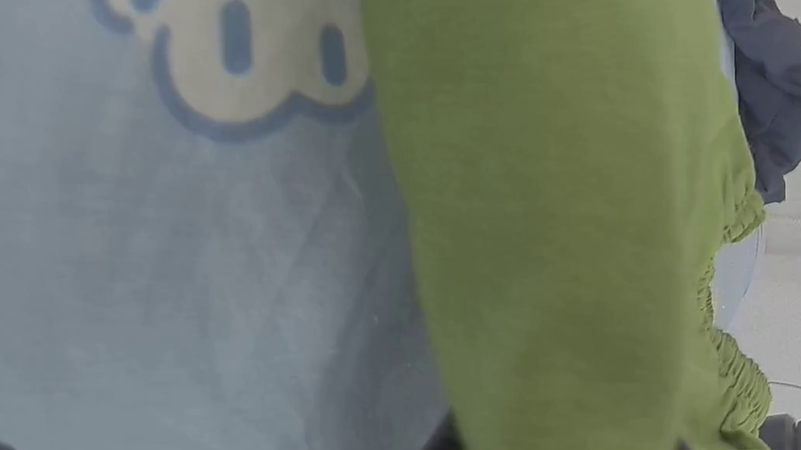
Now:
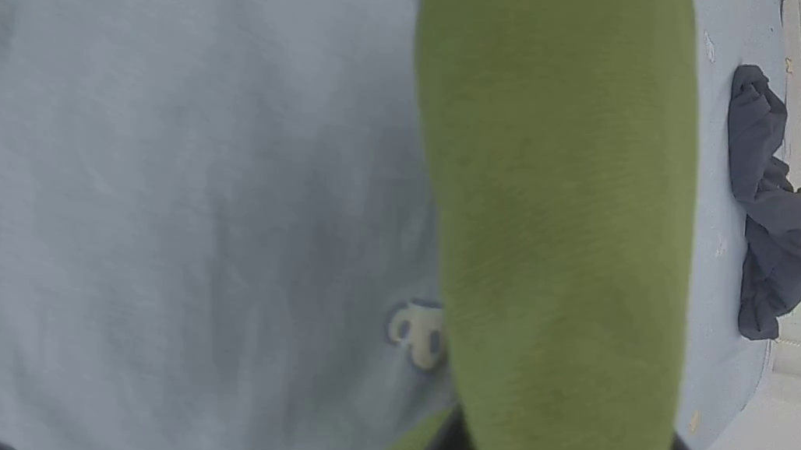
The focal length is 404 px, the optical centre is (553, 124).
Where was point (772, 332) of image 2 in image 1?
[779, 193]
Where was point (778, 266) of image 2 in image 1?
[780, 113]
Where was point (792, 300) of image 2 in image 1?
[797, 154]
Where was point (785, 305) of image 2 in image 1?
[790, 160]
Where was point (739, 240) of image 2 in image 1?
[732, 84]
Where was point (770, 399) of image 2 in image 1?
[768, 281]
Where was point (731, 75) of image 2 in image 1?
out of view
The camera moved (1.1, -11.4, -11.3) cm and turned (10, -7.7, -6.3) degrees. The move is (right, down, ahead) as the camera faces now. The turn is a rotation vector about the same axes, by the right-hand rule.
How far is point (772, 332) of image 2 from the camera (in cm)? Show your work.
Same point in image 1: (779, 193)
Lens distortion: too large to triangulate
Depth by eye ≈ 53.9 cm
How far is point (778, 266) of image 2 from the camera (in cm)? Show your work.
Same point in image 1: (780, 113)
Lens distortion: too large to triangulate
Depth by eye ≈ 54.1 cm
